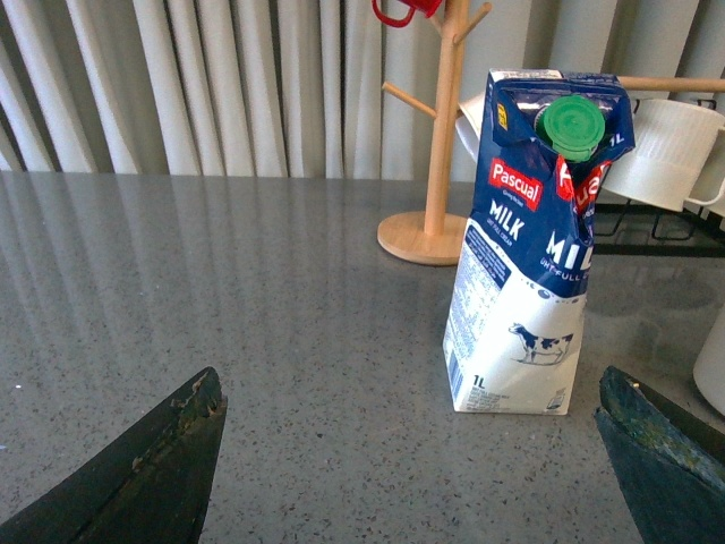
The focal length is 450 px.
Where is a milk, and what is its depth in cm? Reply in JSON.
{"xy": [527, 261], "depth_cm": 23.4}
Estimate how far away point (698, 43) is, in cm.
61.5
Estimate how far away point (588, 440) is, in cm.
28.0
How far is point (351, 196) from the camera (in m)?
0.665
